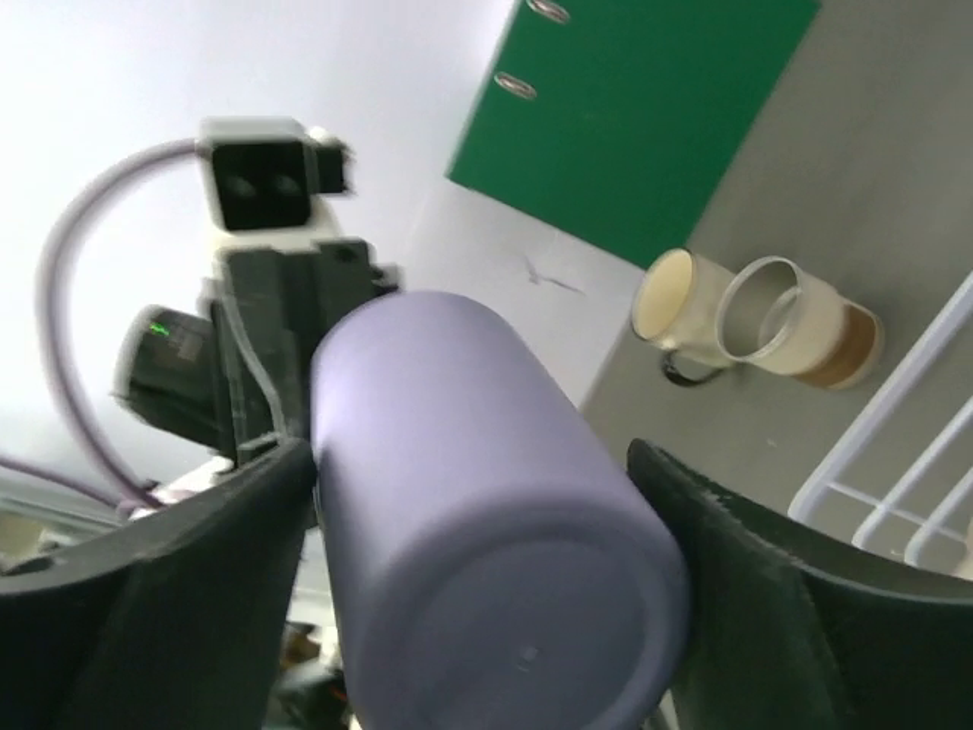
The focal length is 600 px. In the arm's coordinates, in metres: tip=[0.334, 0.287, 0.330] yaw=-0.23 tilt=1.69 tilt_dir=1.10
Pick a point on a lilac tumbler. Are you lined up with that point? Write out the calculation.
Lilac tumbler: pixel (511, 584)
Where the gripper would land, going straight down: right of the picture
Gap right in the picture ≈ 0.023 m, ignoring height (the point only appears left of the landing spot because of the viewpoint)
Gap up in the picture ≈ -0.054 m
Picture right, in the arm's axes = (cos(yaw), sin(yaw)) = (cos(-0.23), sin(-0.23)) = (0.974, -0.228)
Picture up, in the arm's axes = (-sin(yaw), cos(yaw)) = (0.228, 0.974)
Move = gap right × picture right + gap up × picture up = 0.023 × (0.974, -0.228) + (-0.054) × (0.228, 0.974) = (0.010, -0.058) m
Target = tip + move = (0.334, 0.287) + (0.010, -0.058) = (0.344, 0.229) m
Distance to move = √(0.010² + (-0.058)²) = 0.059 m
Lined up (within 0.02 m)? 0.059 ≥ 0.02, so no
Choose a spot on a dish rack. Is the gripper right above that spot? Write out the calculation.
Dish rack: pixel (953, 315)
Where the gripper would land, going straight down: right of the picture
Gap right in the picture ≈ 0.076 m, ignoring height (the point only appears left of the landing spot because of the viewpoint)
Gap up in the picture ≈ 0.107 m
Picture right, in the arm's axes = (cos(yaw), sin(yaw)) = (cos(-0.23), sin(-0.23)) = (0.974, -0.228)
Picture up, in the arm's axes = (-sin(yaw), cos(yaw)) = (0.228, 0.974)
Move = gap right × picture right + gap up × picture up = 0.076 × (0.974, -0.228) + 0.107 × (0.228, 0.974) = (0.098, 0.087) m
Target = tip + move = (0.334, 0.287) + (0.098, 0.087) = (0.432, 0.374) m
Distance to move = √(0.098² + 0.087²) = 0.131 m
Lined up (within 0.02 m)? 0.131 ≥ 0.02, so no
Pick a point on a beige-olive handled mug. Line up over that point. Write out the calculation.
Beige-olive handled mug: pixel (832, 349)
Where the gripper would land, going straight down: right of the picture
Gap right in the picture ≈ 0.012 m, ignoring height (the point only appears left of the landing spot because of the viewpoint)
Gap up in the picture ≈ 0.221 m
Picture right, in the arm's axes = (cos(yaw), sin(yaw)) = (cos(-0.23), sin(-0.23)) = (0.974, -0.228)
Picture up, in the arm's axes = (-sin(yaw), cos(yaw)) = (0.228, 0.974)
Move = gap right × picture right + gap up × picture up = 0.012 × (0.974, -0.228) + 0.221 × (0.228, 0.974) = (0.062, 0.213) m
Target = tip + move = (0.334, 0.287) + (0.062, 0.213) = (0.396, 0.500) m
Distance to move = √(0.062² + 0.213²) = 0.222 m
Lined up already (within 0.02 m)? 0.222 ≥ 0.02, so no
